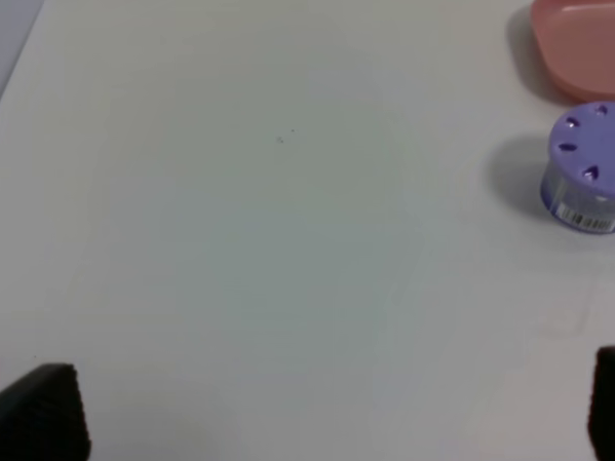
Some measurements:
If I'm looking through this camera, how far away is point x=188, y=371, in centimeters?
35.8
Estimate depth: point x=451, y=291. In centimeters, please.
38.4
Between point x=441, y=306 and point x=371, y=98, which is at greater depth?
point x=371, y=98
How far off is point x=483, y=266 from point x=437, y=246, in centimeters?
3.1
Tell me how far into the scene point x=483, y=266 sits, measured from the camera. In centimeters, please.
39.5
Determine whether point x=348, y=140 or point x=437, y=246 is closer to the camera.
point x=437, y=246
